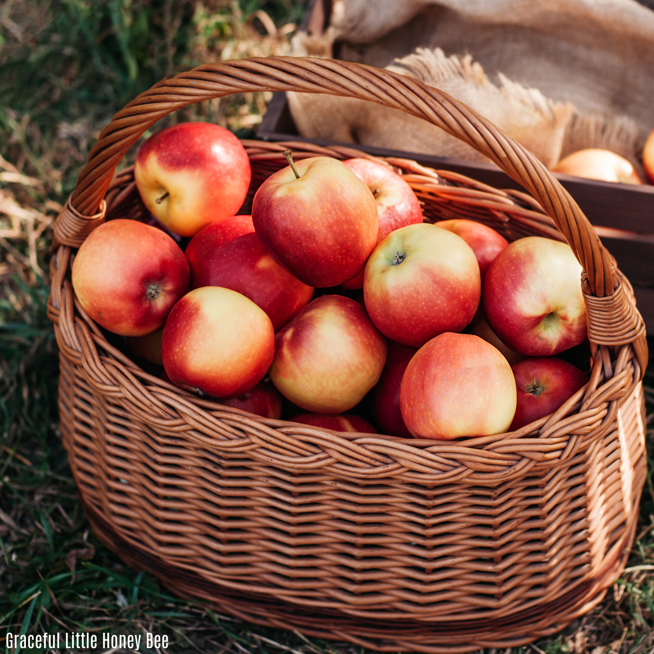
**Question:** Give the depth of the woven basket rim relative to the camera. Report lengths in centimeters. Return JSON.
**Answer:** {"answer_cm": 50.9}

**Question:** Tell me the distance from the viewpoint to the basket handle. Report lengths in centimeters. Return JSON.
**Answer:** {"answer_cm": 51.5}

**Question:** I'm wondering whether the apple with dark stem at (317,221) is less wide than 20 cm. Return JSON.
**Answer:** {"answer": true}

